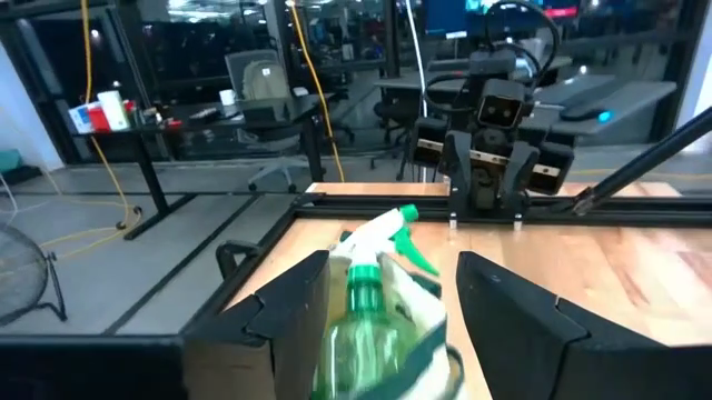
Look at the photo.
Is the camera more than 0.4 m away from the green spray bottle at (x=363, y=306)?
no
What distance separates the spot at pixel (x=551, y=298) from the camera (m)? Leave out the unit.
0.07
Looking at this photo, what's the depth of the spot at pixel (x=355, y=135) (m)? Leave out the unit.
3.67
